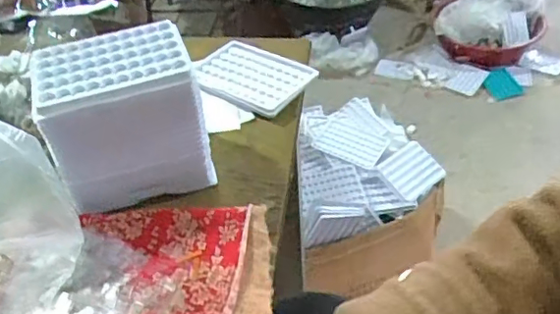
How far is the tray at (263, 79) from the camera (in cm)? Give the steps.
Opposite edges: (194, 61), (295, 98)
True size ≈ 12.2 cm
Size in the image = √((295 − 194)² + (98 − 61)²) = 108 px
Focal length ≈ 560 px
Depth = focal length × true size ÷ size in the image = 560 × 12.2 ÷ 108 = 63.3 cm
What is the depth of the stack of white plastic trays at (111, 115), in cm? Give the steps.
Opposite edges: (95, 36), (136, 204)
True size ≈ 15.3 cm
Size in the image = √((136 − 95)² + (204 − 36)²) = 173 px
Depth = focal length × true size ÷ size in the image = 560 × 15.3 ÷ 173 = 49.5 cm
